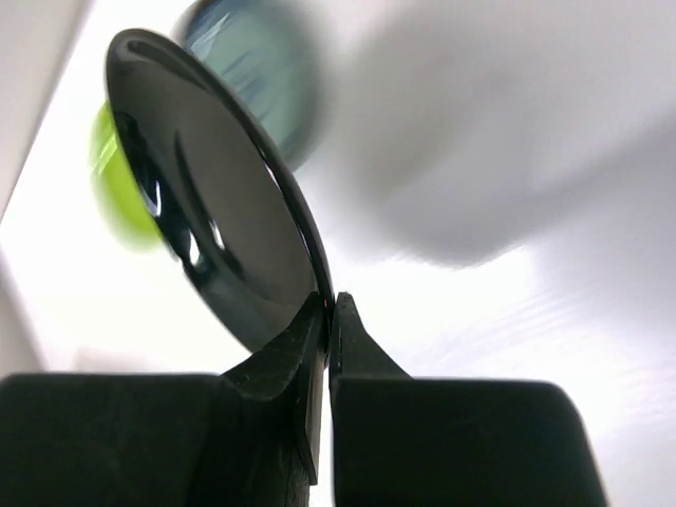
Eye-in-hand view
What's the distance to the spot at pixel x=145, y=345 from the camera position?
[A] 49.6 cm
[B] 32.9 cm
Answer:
A
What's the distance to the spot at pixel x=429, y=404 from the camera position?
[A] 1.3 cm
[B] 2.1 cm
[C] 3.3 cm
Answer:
C
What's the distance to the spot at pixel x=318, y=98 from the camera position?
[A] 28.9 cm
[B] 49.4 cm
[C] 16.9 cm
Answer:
A
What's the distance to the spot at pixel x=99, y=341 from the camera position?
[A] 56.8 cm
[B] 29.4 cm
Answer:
A
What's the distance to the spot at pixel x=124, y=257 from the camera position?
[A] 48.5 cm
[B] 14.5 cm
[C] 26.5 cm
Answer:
A
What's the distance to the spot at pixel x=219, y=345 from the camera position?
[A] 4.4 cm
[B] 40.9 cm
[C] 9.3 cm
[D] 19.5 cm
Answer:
B
